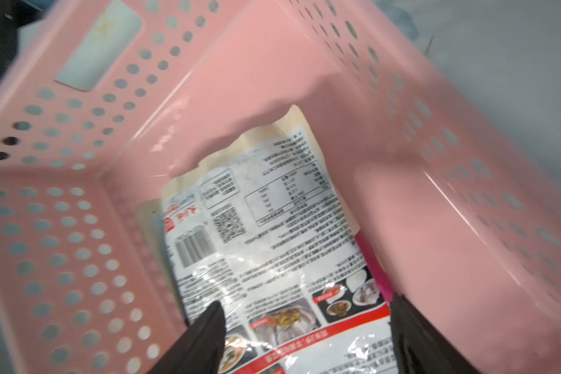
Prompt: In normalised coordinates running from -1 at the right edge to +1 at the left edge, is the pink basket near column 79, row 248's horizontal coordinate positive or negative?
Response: positive

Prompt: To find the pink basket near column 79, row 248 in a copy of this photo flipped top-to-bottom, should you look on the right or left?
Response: left

